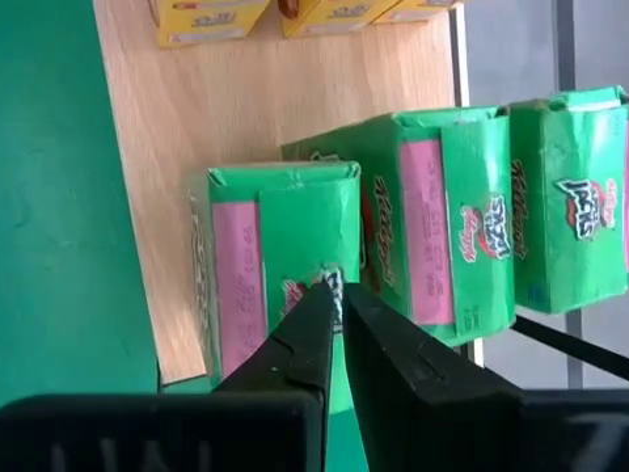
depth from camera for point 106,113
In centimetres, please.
23.9

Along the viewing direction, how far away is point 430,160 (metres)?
0.122

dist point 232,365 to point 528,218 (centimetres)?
10.9

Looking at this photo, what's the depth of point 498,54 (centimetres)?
128.4

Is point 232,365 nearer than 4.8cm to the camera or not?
no

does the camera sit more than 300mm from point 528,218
no

